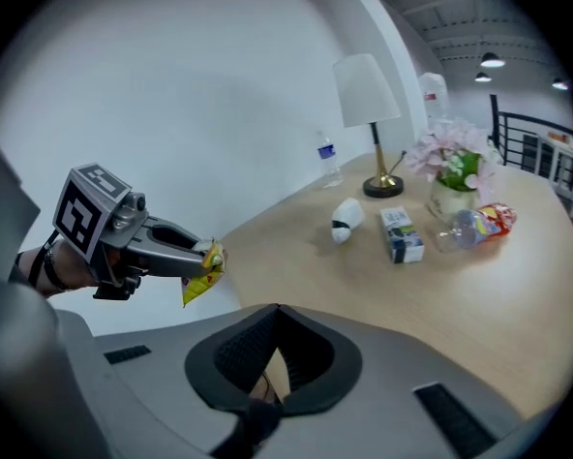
Determine the additional camera distance of the spot at [293, 148] over the spot at [284, 250]. Answer in cm. Tell me briefly.

The spot at [293, 148] is 26.0 centimetres farther back.

How far away does the spot at [216, 246] sit from the point where this was shot? Answer in cm. Tell me briefly.

Somewhere near 18.1 centimetres.

Quick one: depth of the wrapper at [201, 287]? Answer in cm. Tell me briefly.

Close to 16.8 centimetres.

So how far away from us is the spot at [255, 104] in this picture? Answer in cm. Tell me briefly.

Close to 49.8 centimetres.

Determine the additional camera distance of the spot at [178, 155] over the spot at [352, 273]. Answer in cm. Tell me briefly.

18.8 centimetres behind.

Say the depth of the spot at [171, 294]. Answer in cm. Tell me briefly.

52.9 centimetres or so.

How far off is the wrapper at [201, 287] from the spot at [216, 246]? Answer in cm. Tell me briefly.

Just about 5.8 centimetres.

